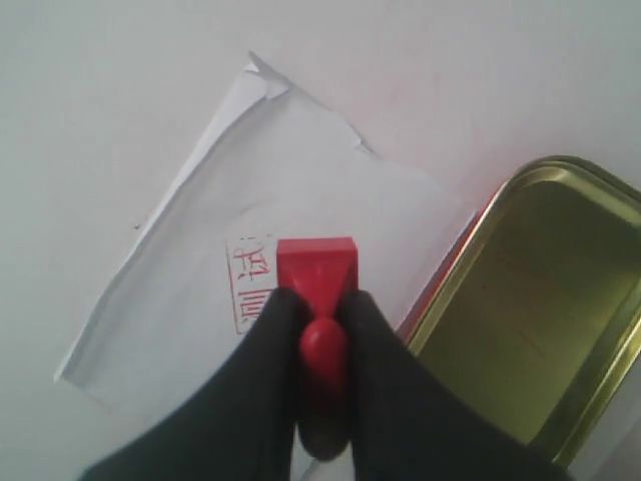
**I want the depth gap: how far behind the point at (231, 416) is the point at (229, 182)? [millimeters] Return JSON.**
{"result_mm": 131}

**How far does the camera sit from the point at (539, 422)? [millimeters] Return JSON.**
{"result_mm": 209}

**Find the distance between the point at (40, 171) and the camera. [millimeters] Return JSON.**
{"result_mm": 201}

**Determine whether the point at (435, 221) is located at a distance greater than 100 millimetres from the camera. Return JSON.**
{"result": true}

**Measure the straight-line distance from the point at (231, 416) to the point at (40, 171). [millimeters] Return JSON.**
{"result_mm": 171}

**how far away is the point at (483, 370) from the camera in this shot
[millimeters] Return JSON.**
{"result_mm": 207}

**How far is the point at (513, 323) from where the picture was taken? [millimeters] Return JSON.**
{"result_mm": 207}

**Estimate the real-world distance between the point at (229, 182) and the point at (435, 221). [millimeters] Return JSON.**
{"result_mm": 86}

